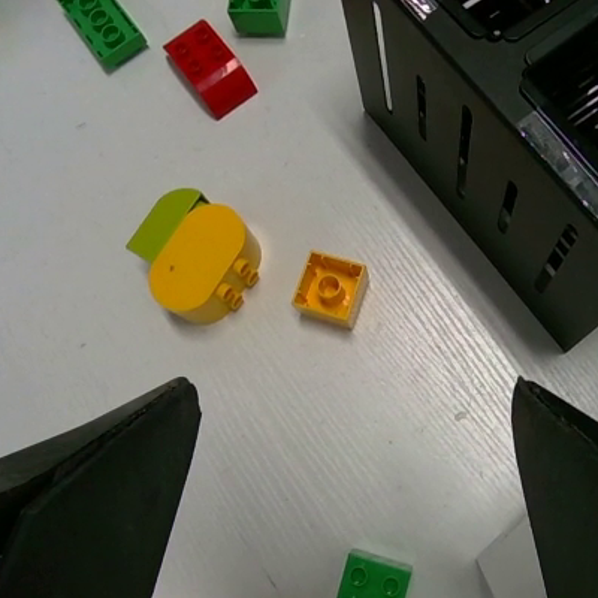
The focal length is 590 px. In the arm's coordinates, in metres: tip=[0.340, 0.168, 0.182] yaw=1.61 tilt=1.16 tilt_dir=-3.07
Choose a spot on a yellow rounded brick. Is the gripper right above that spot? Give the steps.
Yellow rounded brick: pixel (201, 275)
Spot straight below the gripper: (389, 445)
Offset right in the image ≈ -0.098 m
Offset up in the image ≈ 0.085 m
Image right, in the arm's axes = (cos(yaw), sin(yaw)) = (cos(1.61), sin(1.61)) = (-0.039, 0.999)
Image up, in the arm's axes = (-sin(yaw), cos(yaw)) = (-0.999, -0.039)
Move = offset right · image right + offset up · image up = -0.098 · (-0.039, 0.999) + 0.085 · (-0.999, -0.039) = (-0.081, -0.101) m
Goal = tip + move = (0.340, 0.168) + (-0.081, -0.101) = (0.259, 0.067) m
Length of the move = √((-0.081)² + (-0.101)²) = 0.129 m
Lined up (within 0.02 m)? 0.129 ≥ 0.02, so no
